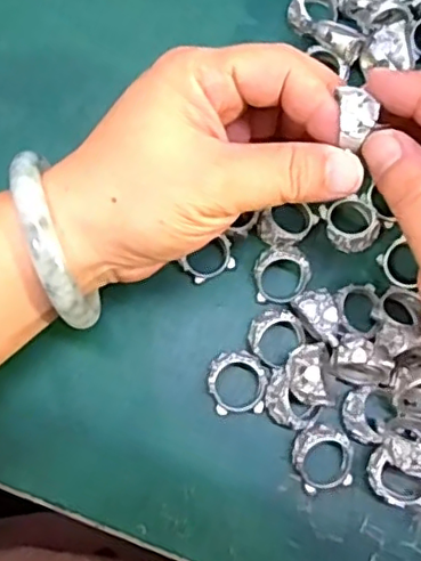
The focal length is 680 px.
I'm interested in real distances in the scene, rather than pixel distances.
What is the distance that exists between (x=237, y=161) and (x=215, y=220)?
0.021 meters

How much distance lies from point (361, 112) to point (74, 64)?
15.5 cm

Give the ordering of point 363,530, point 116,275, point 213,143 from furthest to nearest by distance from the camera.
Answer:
point 363,530 > point 116,275 > point 213,143

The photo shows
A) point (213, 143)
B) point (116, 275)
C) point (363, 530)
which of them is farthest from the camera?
point (363, 530)

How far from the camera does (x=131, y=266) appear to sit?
0.245 meters

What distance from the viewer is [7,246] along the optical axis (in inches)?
9.10

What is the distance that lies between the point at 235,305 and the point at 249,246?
1.03 inches

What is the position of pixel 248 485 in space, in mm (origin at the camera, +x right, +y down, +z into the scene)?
(16, 83, 290)

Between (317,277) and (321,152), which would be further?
(317,277)

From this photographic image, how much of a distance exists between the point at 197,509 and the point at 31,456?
71 mm

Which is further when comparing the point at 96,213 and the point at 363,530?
the point at 363,530

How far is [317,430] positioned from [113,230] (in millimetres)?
122

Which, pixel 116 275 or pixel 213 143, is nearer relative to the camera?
pixel 213 143

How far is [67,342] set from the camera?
0.303 meters

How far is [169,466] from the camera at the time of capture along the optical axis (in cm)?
29.0

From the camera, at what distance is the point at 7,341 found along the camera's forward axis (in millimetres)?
252

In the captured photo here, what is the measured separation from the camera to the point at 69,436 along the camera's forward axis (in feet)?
0.960

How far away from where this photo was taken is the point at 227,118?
0.244m

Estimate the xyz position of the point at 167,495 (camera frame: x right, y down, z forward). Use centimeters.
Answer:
(-1.7, 8.6, 28.9)

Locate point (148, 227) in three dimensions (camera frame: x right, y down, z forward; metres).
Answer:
(-0.020, -0.018, 0.224)

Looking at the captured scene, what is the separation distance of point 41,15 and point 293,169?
0.574 feet

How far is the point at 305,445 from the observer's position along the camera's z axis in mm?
281

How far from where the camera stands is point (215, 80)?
22.8 centimetres
